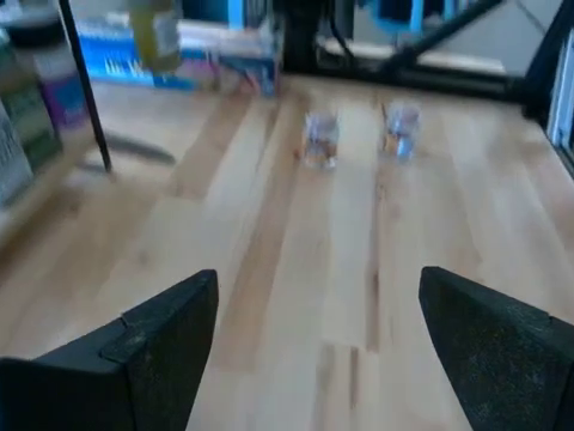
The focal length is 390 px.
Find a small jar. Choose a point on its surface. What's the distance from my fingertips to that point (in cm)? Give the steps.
Where the fingertips would meet: pixel (315, 287), depth ~ 11.0 cm
Small jar: pixel (321, 126), depth ~ 41.0 cm
Ahead = object depth - fingertip depth = 41.0 - 11.0 = 30.0 cm
Right of the fingertips ~ 3.3 cm
Down from the fingertips ~ -11.7 cm
Straight-line distance = sqrt(ahead**2 + right**2 + down**2) = sqrt(30.0**2 + 3.3**2 + (-11.7)**2) = 32.4 cm
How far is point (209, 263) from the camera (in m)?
0.33
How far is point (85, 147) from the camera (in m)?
0.37
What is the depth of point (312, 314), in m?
0.30
